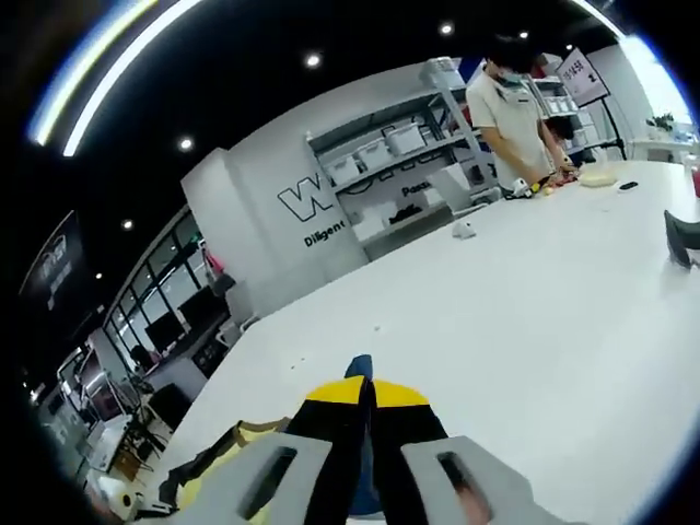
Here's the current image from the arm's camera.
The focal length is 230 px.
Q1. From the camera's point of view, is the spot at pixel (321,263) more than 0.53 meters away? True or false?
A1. true

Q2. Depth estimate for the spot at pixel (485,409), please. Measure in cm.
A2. 20.5 centimeters

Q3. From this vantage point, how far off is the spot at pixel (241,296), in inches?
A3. 83.6 inches

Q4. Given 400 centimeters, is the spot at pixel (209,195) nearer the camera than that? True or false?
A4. true

